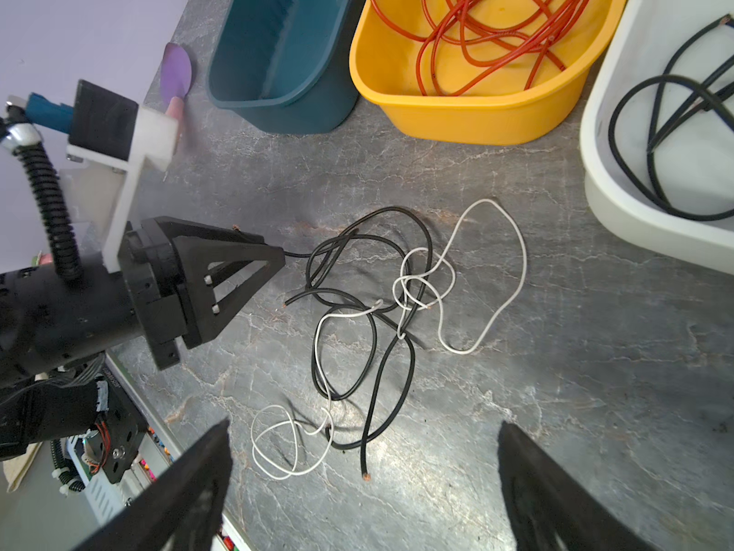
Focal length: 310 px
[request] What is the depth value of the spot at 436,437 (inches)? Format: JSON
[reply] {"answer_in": 8.5}
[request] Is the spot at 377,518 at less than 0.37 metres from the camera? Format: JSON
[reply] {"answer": true}
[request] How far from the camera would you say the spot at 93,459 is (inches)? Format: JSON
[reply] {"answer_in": 14.5}
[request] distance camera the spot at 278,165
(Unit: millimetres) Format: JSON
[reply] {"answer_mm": 336}
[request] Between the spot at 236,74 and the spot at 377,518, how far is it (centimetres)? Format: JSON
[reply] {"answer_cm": 41.3}
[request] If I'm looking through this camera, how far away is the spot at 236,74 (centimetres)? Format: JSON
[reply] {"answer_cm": 33.3}
